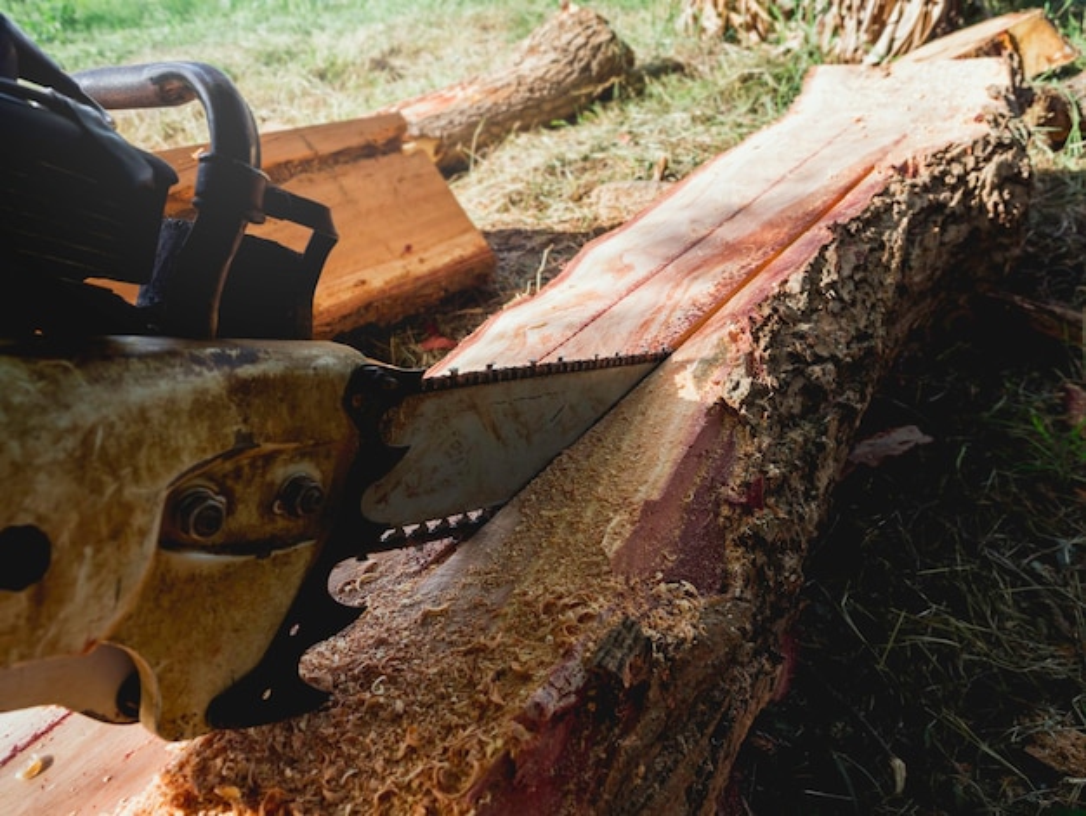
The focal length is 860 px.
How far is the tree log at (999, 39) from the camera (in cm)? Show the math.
Edge pixels: (900, 62), (1047, 18)
Actual span ≈ 20.2 cm
Span in pixels = sqrt((1047 - 900)^2 + (62 - 18)^2) = 153 px
Distance from the camera = focal length * actual span / span in pixels = 860 * 20.2 / 153 = 113.5 cm
